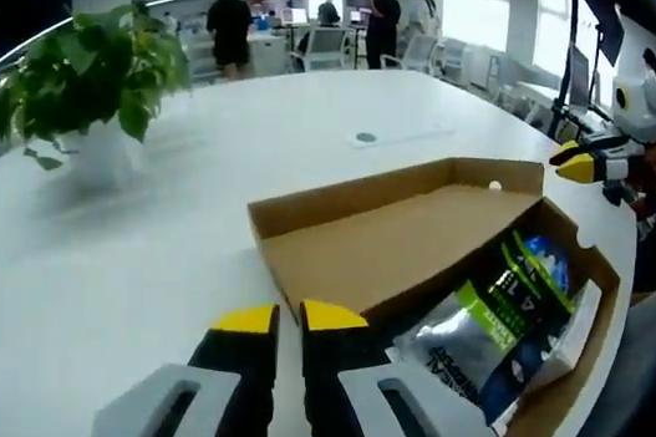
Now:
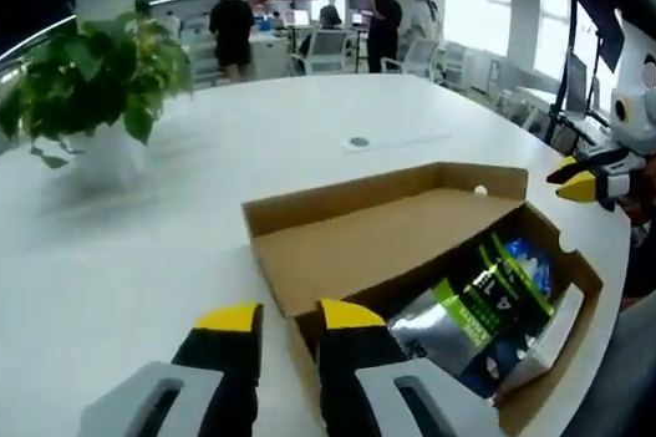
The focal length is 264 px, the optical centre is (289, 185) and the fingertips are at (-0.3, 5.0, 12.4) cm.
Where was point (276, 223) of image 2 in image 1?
[288, 223]
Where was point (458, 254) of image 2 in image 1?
[482, 254]
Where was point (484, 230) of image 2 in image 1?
[506, 228]
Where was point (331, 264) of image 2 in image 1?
[349, 268]
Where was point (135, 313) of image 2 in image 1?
[135, 317]
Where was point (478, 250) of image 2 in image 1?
[501, 249]
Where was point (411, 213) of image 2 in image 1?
[427, 210]
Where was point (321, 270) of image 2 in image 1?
[338, 273]
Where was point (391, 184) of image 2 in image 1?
[404, 181]
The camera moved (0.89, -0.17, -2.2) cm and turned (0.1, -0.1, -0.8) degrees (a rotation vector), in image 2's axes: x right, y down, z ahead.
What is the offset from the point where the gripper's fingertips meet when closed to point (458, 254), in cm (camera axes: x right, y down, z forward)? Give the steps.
Same point in image 1: (482, 254)
Lens distortion: too large to triangulate
Depth by eye ≈ 18.5 cm
Right of the camera ≈ 14.3 cm
Down from the camera ≈ 5.8 cm
From the fingertips = (right, down, depth) − fingertips = (14.3, 5.8, 18.5) − (-0.3, 5.0, 12.4) = (14.6, 0.8, 6.1) cm
Between the fingers? no
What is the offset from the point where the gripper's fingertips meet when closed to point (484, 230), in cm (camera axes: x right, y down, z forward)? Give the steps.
Same point in image 1: (506, 228)
Lens distortion: too large to triangulate
Depth by eye ≈ 18.9 cm
Right of the camera ≈ 17.7 cm
Down from the camera ≈ 4.1 cm
From the fingertips = (right, down, depth) − fingertips = (17.7, 4.1, 18.9) − (-0.3, 5.0, 12.4) = (18.0, -0.9, 6.5) cm
Between the fingers? no
